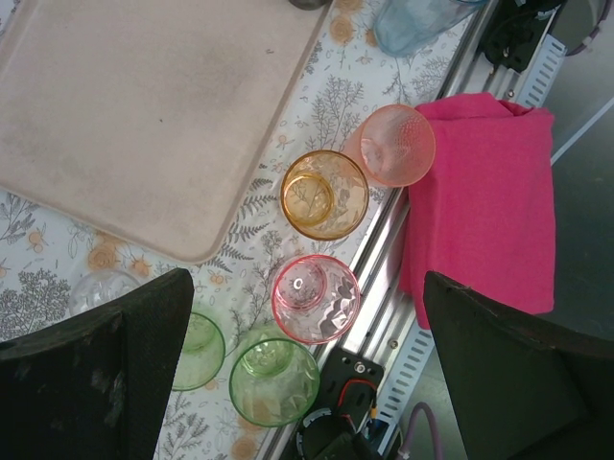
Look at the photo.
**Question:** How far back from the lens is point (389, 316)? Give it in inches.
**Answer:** About 18.1 inches

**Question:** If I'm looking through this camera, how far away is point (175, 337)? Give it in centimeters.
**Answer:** About 13.1 centimeters

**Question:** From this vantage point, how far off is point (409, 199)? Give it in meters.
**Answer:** About 0.461 meters

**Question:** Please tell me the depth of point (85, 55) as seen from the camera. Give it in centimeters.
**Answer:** About 37.9 centimeters

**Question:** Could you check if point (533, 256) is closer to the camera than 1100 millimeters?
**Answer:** Yes

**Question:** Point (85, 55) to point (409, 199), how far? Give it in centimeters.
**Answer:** About 38.8 centimeters

